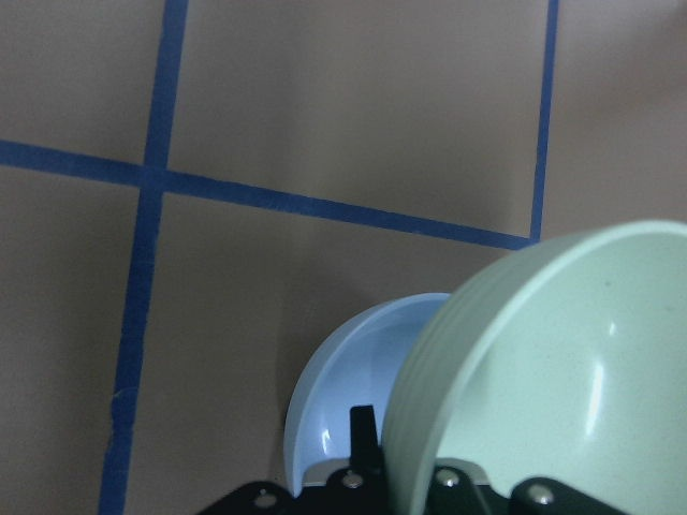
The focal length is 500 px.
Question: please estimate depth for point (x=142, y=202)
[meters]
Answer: 0.219

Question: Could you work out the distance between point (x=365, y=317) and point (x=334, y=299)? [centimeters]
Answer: 5.4

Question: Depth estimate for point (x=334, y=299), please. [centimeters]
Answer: 26.3

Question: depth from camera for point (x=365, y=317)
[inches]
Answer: 8.3

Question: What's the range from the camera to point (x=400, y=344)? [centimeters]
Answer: 26.0

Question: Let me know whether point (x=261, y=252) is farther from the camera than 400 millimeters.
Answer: No

